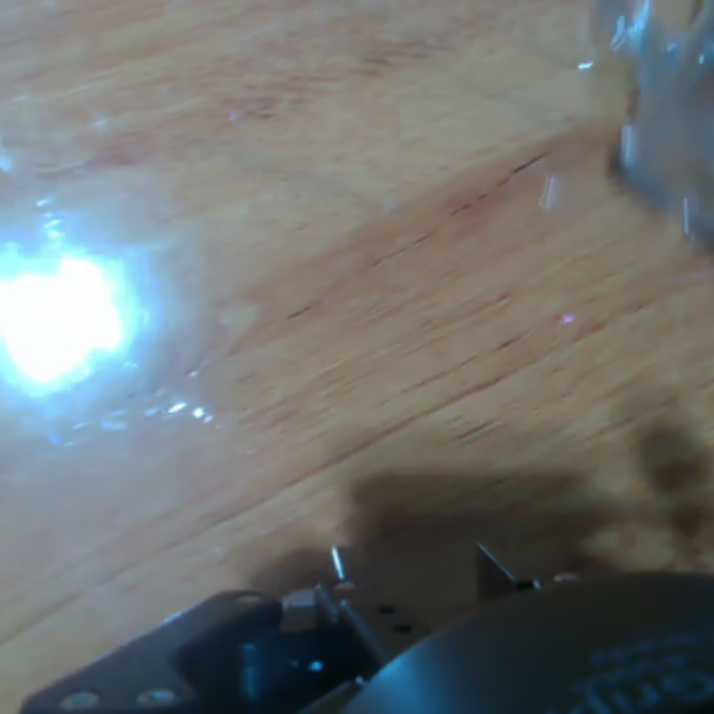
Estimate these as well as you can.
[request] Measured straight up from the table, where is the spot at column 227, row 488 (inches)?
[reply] about 0.0 inches
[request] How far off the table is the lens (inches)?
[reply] about 14.3 inches
